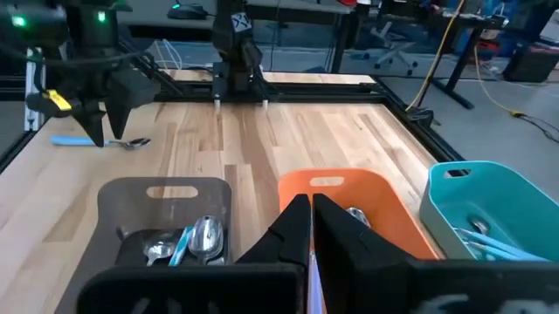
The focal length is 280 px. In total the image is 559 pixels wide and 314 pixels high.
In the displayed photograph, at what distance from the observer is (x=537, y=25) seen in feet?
13.88

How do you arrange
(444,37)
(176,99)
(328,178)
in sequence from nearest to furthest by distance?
(328,178), (176,99), (444,37)

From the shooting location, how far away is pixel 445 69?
332.7 centimetres

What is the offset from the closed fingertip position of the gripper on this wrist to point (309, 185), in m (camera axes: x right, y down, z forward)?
(0.022, 0.018, 0.266)

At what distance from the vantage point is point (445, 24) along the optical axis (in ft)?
7.24

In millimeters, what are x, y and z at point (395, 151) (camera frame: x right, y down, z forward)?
(219, -13, 565)

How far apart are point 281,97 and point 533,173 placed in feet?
7.59

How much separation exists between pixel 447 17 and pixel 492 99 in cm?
146.9

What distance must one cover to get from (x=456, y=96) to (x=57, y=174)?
3446 millimetres

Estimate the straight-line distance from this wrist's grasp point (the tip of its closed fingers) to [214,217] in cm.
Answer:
26.9

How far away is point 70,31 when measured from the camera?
0.36m

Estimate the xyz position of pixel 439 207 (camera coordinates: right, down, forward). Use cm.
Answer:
(23.9, 7.6, 43.8)

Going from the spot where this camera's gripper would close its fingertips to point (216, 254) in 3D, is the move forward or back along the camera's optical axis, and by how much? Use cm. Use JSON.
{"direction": "forward", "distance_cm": 22.3}

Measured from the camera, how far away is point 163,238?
347 mm

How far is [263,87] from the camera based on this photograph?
2.174 ft

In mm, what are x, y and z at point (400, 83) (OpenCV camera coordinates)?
(1317, -852, 3233)

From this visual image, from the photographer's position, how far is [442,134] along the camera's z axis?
2384mm

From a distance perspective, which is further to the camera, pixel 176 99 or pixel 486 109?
pixel 486 109

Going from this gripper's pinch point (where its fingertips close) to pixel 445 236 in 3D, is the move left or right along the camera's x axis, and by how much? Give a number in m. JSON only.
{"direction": "right", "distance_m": 0.195}

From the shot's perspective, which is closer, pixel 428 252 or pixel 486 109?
pixel 428 252

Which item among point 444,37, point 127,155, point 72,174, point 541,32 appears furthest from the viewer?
point 541,32

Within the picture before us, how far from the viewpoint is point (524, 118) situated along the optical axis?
2.82 metres

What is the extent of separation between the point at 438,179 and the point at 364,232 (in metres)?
0.40

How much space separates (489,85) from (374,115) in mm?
3674

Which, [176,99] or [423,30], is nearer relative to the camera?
[176,99]

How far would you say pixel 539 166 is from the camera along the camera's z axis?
2151 millimetres

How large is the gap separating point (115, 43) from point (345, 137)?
1.398 feet
